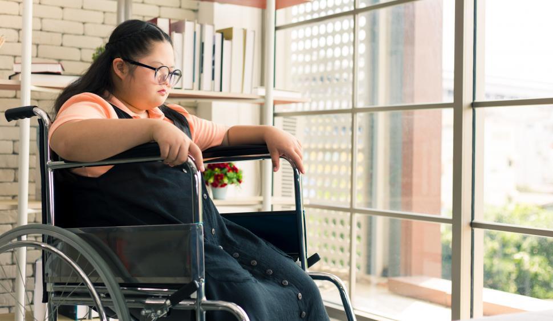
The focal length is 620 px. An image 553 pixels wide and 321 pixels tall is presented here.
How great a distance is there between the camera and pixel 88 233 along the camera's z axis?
127 cm

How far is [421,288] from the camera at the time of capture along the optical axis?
110 inches

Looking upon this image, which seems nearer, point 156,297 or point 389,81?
point 156,297

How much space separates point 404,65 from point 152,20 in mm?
1174

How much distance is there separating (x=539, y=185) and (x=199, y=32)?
4.87 feet

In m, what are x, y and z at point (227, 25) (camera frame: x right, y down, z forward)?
(-0.25, -0.68, 3.13)

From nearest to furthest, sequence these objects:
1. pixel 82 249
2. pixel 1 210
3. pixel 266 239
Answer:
pixel 82 249, pixel 266 239, pixel 1 210

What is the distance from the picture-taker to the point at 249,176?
319cm

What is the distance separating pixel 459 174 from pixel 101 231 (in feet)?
4.69

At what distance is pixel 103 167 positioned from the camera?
1.34 m

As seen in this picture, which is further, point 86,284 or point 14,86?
point 14,86

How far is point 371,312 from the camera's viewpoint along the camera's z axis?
283cm

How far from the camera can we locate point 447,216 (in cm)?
238

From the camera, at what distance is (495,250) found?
2.36m

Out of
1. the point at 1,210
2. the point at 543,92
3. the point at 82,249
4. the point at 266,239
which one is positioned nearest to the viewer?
the point at 82,249

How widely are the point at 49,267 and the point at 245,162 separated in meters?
1.87

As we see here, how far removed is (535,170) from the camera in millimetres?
2453

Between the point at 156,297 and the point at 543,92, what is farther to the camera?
the point at 543,92

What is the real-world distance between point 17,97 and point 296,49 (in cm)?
136

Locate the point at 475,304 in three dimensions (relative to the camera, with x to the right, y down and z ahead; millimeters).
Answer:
(741, 537, 2311)

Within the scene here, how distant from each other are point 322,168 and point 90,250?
199 cm

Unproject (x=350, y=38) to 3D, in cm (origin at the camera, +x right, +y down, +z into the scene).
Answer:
(34, -57, 288)

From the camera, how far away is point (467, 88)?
227 cm
